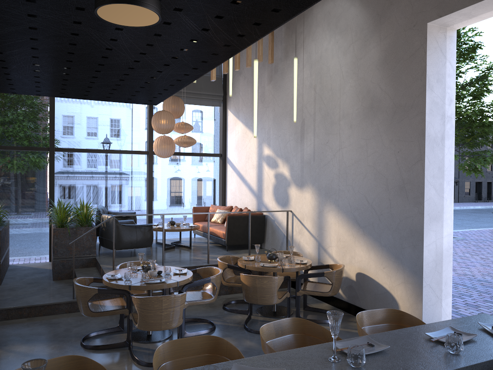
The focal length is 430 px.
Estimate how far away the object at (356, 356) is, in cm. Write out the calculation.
Endpoints: (356, 344), (356, 367)
Real size ≈ 10.8 cm
Size in pixels = 367 − 344 = 23 px
Depth = focal length × real size / size in pixels = 430 × 10.8 / 23 = 201.9 cm
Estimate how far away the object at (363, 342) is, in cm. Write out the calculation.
Endpoints: (336, 341), (389, 346)
Real size ≈ 27.1 cm
Size in pixels = √((389 − 336)² + (346 − 341)²) = 53 px
Depth = focal length × real size / size in pixels = 430 × 27.1 / 53 = 219.9 cm
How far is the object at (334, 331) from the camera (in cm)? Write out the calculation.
Endpoints: (334, 310), (334, 362)
Real size ≈ 25.0 cm
Size in pixels = 362 − 310 = 52 px
Depth = focal length × real size / size in pixels = 430 × 25.0 / 52 = 206.7 cm
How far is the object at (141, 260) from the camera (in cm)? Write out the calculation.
Endpoints: (143, 253), (141, 267)
Real size ≈ 19.5 cm
Size in pixels = √((143 − 141)² + (267 − 253)²) = 14 px
Depth = focal length × real size / size in pixels = 430 × 19.5 / 14 = 598.9 cm
